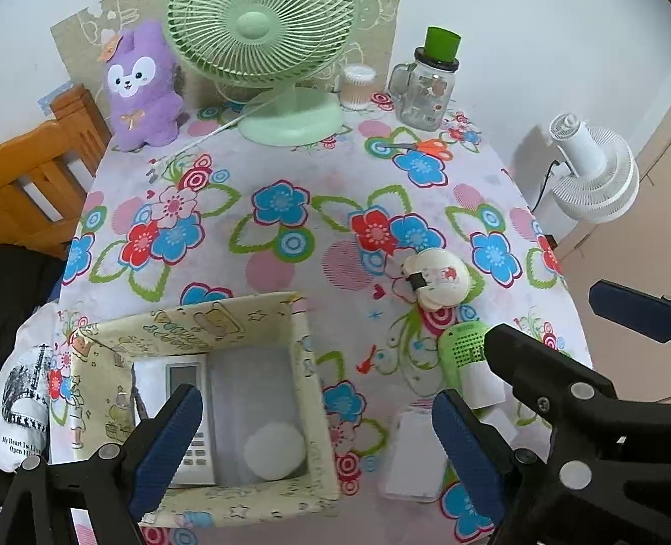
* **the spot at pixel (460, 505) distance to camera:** 22.5 cm.
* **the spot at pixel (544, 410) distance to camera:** 6.3 cm.
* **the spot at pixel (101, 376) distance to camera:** 20.0 cm.
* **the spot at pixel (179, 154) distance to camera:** 42.2 cm.
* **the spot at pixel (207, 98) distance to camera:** 48.1 cm.
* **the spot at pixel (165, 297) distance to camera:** 30.7 cm.
